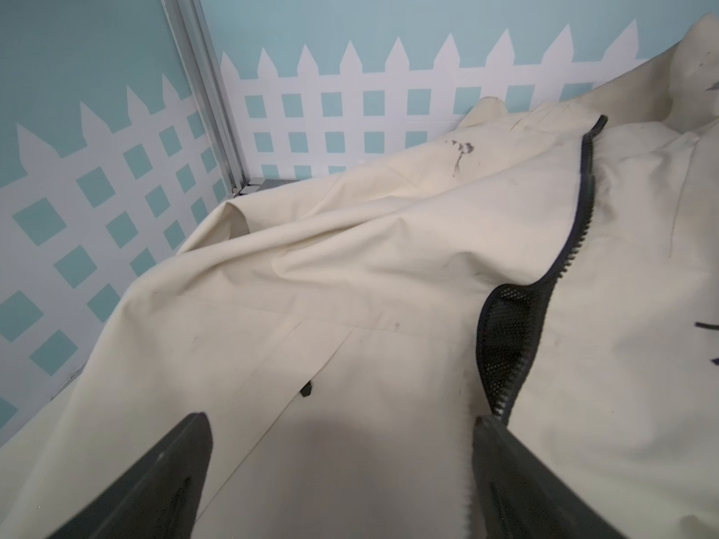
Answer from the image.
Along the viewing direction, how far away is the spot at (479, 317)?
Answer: 0.228 m or so.
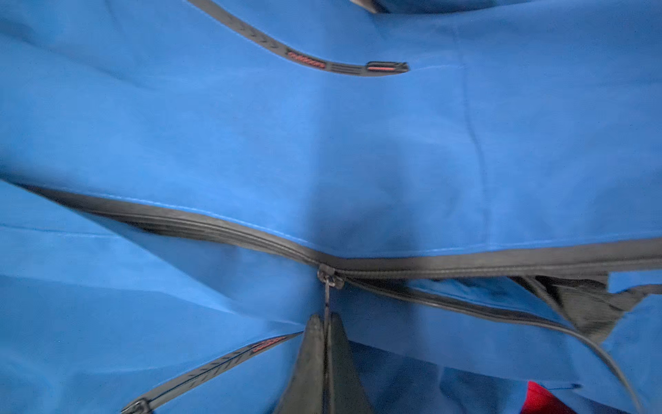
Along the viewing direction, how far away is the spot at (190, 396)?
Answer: 0.123 m or so.
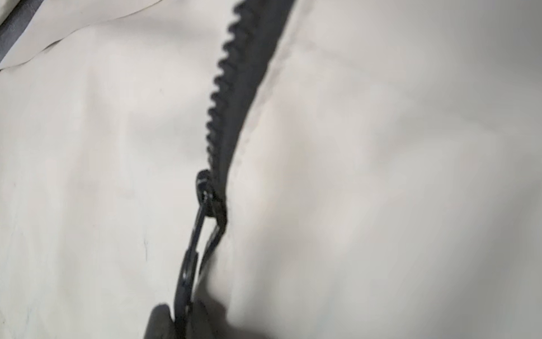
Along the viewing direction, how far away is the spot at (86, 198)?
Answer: 0.174 m or so.
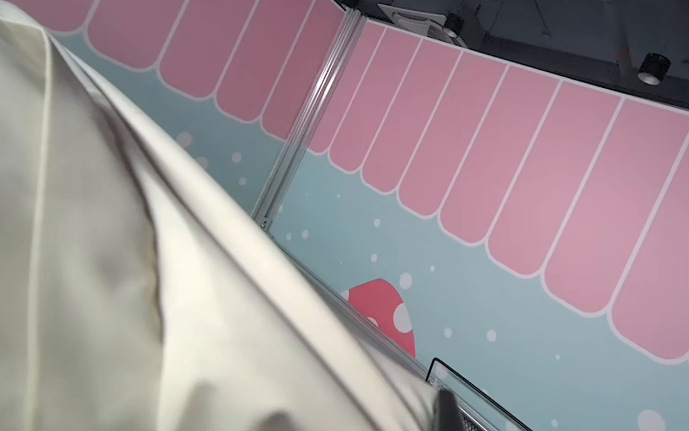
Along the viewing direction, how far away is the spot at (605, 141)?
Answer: 0.576 m or so.
